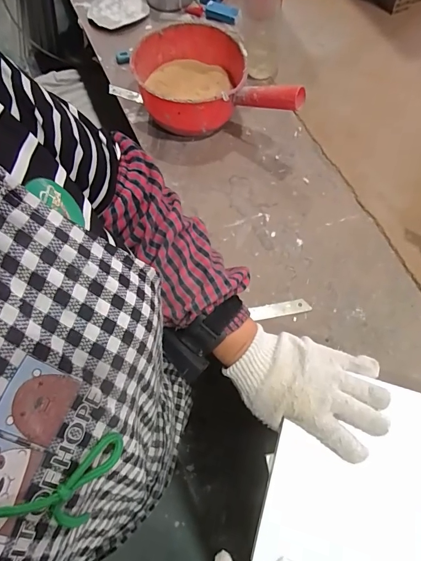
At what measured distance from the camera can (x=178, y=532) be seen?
109.3 cm

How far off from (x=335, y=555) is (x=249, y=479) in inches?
33.64

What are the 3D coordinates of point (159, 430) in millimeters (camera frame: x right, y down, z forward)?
(-57, 168, 415)

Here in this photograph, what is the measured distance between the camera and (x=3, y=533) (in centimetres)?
16.8

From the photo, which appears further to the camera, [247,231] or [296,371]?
[247,231]

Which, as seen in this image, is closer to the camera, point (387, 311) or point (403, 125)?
point (387, 311)

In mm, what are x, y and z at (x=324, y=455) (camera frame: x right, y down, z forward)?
(117, 181, 390)

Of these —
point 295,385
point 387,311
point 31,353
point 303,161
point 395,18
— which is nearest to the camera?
point 31,353

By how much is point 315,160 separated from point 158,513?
1.095m

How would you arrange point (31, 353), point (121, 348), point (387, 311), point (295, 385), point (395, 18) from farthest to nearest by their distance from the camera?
point (395, 18) > point (387, 311) > point (295, 385) > point (121, 348) > point (31, 353)

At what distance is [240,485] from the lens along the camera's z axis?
3.729 feet

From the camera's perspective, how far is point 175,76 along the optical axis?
1.991ft

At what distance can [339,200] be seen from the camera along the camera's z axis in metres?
0.551

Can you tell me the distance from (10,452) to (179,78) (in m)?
0.607

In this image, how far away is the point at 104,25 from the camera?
2.294 ft

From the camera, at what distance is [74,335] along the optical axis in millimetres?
202

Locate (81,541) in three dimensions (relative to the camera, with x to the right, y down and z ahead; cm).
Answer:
(-9.3, 18.8, 26.4)

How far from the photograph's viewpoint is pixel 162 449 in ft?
1.359

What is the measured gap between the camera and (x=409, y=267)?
0.505 m

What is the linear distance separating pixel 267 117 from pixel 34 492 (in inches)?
23.32

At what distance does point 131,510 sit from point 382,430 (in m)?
0.272

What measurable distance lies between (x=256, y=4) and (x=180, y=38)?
12.4 cm

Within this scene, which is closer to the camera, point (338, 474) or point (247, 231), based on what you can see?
point (338, 474)
